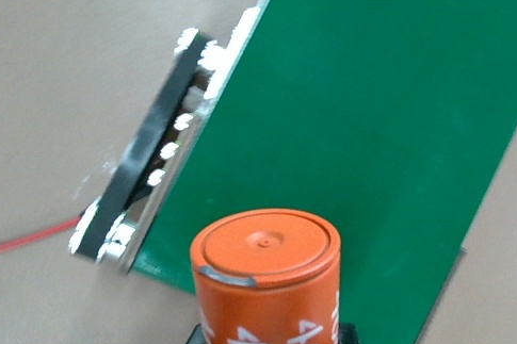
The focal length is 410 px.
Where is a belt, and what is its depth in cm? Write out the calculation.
Location: (384, 89)
Edges: (247, 42), (500, 160)
Size in the image = √((500 − 247)² + (160 − 42)²) = 279 px
Real size ≈ 14.5 cm
Distance = focal length × real size ÷ size in the image = 410 × 14.5 ÷ 279 = 21.3 cm
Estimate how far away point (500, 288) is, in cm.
31.8
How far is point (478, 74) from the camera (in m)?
0.21
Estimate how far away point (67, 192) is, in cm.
23.8
